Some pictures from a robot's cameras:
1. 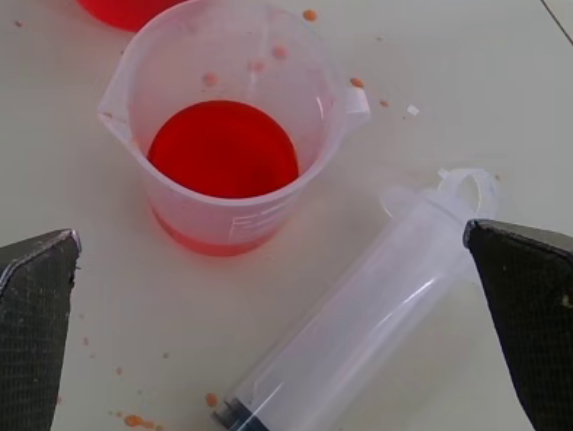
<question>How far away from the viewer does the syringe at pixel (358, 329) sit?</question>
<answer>235mm</answer>
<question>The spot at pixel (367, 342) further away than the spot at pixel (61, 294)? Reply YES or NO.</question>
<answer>YES</answer>
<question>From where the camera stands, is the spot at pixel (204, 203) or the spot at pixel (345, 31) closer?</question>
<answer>the spot at pixel (204, 203)</answer>
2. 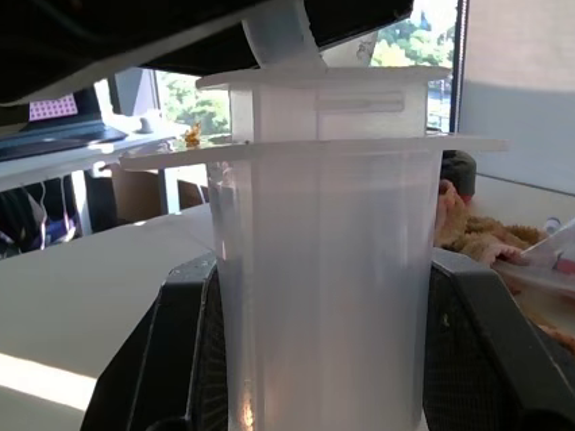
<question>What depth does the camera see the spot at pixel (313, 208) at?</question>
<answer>77mm</answer>
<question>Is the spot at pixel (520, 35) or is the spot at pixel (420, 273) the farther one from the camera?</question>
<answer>the spot at pixel (520, 35)</answer>
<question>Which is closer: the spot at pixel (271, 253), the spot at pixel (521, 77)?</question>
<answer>the spot at pixel (271, 253)</answer>
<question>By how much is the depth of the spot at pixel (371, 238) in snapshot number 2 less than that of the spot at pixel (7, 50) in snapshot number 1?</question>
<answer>201mm</answer>
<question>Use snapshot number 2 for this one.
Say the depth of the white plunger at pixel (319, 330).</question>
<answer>82mm</answer>
